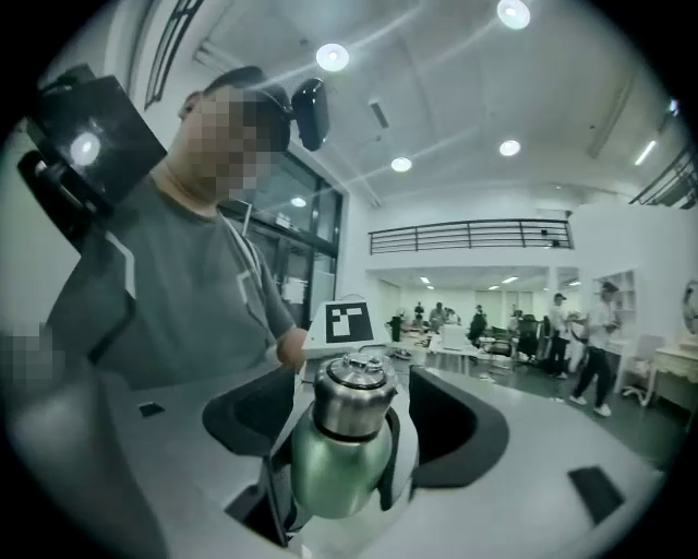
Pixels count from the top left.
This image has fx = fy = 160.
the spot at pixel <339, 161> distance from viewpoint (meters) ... 4.05
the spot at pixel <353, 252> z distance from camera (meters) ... 4.95
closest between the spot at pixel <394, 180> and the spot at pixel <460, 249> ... spot at pixel <460, 249>
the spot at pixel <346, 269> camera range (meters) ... 4.67
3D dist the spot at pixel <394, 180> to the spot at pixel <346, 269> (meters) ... 3.43
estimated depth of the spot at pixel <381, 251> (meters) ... 5.35
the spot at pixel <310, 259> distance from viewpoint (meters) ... 4.29
